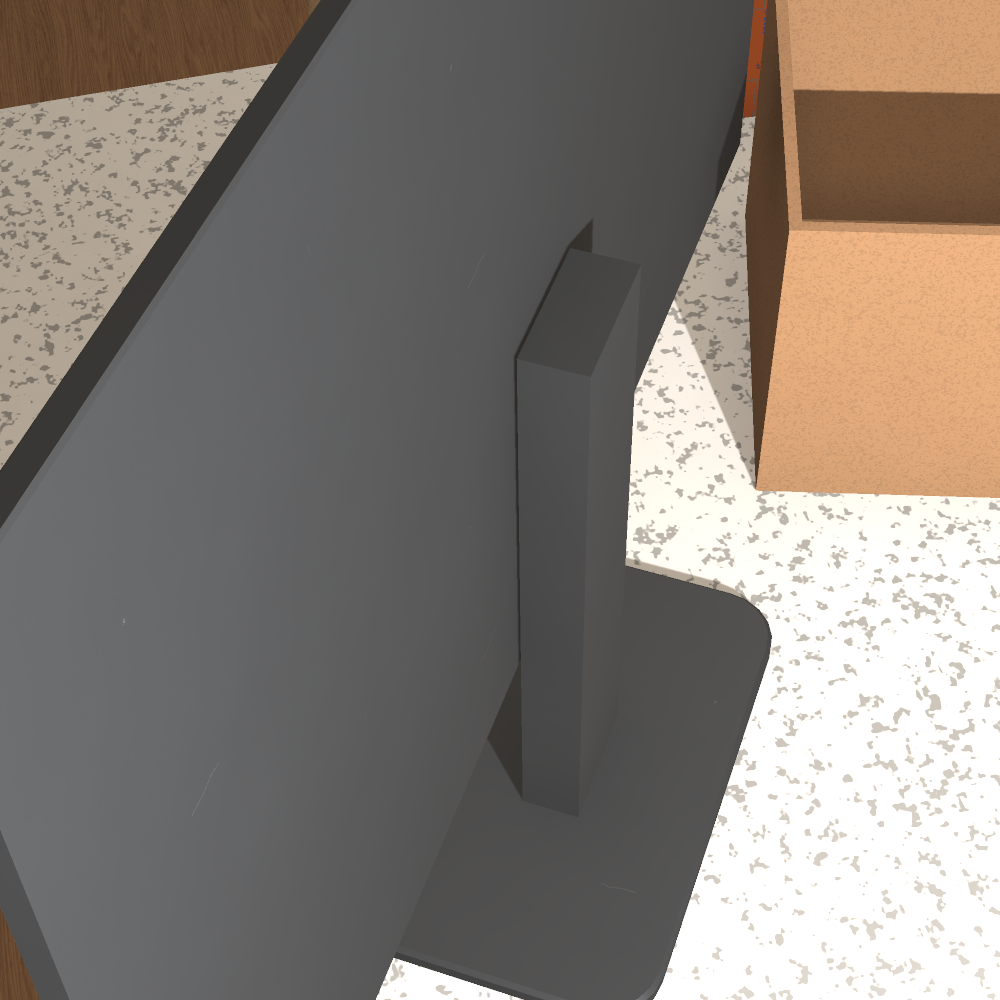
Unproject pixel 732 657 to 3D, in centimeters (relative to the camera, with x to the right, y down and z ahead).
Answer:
(10.5, 7.1, 88.8)

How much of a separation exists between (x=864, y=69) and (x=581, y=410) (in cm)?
43.9

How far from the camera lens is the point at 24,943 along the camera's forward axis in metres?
0.396

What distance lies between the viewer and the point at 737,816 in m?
0.847

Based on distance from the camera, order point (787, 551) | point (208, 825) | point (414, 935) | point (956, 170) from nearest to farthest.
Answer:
1. point (208, 825)
2. point (414, 935)
3. point (787, 551)
4. point (956, 170)

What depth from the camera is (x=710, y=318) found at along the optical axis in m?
1.041

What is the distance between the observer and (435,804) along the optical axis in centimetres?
69.1

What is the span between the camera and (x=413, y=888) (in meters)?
0.691

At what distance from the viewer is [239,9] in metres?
2.725

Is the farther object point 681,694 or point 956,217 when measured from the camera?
point 956,217

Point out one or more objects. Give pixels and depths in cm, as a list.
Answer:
- monitor (381, 535): 54.4 cm

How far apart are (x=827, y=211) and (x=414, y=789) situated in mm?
536

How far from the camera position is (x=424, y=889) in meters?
0.815

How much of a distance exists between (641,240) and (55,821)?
0.464 m

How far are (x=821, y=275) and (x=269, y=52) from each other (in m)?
1.933

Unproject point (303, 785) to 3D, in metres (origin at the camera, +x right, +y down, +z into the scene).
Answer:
(-0.053, 0.077, 0.533)

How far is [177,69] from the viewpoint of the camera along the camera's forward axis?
8.669 ft

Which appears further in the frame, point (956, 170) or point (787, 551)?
point (956, 170)
